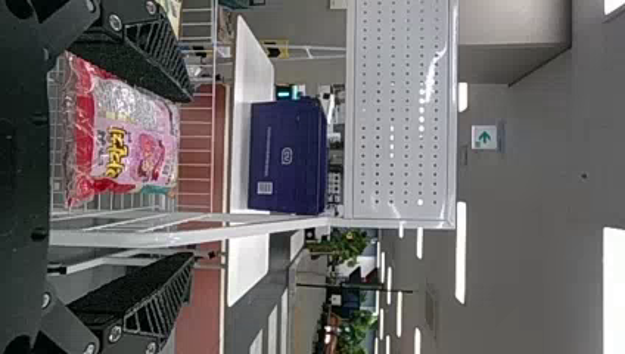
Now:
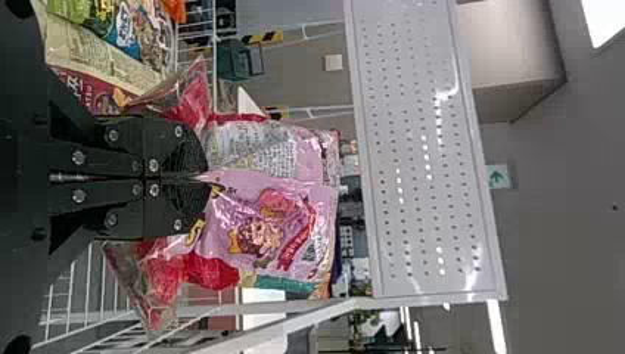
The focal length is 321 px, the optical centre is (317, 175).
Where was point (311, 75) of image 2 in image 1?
[314, 12]
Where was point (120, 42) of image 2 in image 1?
out of view
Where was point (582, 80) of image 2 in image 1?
[586, 47]
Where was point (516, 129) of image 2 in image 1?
[513, 92]
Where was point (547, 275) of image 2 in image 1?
[513, 233]
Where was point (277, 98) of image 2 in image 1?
[277, 32]
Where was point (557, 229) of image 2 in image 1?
[531, 192]
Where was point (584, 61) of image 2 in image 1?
[592, 26]
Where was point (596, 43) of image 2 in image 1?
[607, 8]
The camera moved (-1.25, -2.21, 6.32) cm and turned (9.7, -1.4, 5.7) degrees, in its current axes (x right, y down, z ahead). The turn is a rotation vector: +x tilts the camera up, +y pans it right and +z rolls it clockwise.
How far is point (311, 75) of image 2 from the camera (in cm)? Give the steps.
In image 1: (314, 12)
Lens distortion: small
With the camera's turn undone = (314, 12) rotated by (-9.7, 1.4, -5.7) degrees = (309, 76)
Parallax in x = 309 - 311 = -2 px, too small to triangulate
Estimated depth ≈ 239.6 cm
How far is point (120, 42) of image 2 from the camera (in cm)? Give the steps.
In image 1: out of view, so can't triangulate
Estimated depth ≈ 43.9 cm
